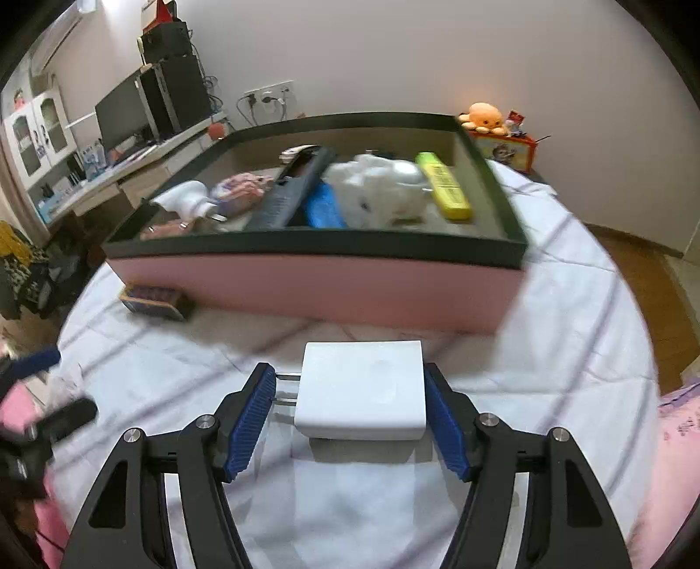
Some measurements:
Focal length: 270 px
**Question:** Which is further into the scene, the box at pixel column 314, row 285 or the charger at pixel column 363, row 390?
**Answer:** The box is the farther one.

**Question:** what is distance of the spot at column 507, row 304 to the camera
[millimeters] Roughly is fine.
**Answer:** It's roughly 109 mm from the lens.

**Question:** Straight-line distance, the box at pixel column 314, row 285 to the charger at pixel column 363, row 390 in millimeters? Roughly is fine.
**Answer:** approx 55 mm

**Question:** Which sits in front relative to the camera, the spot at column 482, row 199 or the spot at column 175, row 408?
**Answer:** The spot at column 175, row 408 sits closer.

